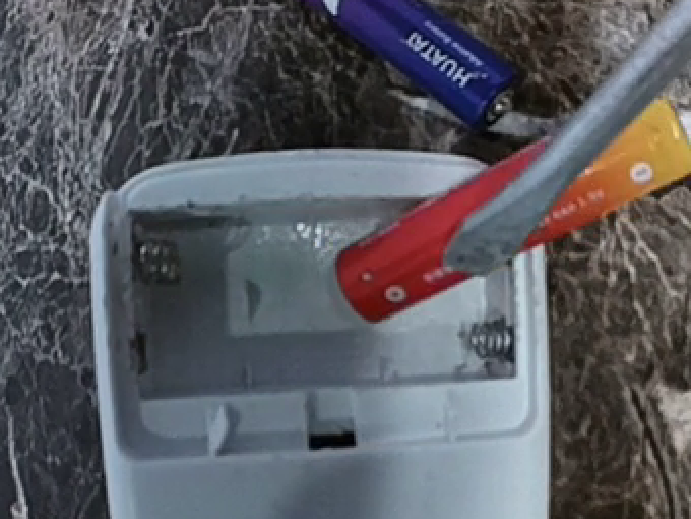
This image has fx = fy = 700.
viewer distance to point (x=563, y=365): 9 centimeters
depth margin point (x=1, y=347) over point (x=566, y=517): 4 centimeters
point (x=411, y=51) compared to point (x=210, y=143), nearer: point (x=411, y=51)
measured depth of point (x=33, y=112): 13 centimeters
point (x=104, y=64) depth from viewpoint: 12 centimeters
